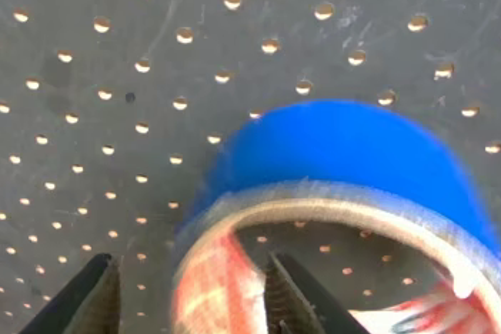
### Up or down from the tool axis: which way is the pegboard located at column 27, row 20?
up

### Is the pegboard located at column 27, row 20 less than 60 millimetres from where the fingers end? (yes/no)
no

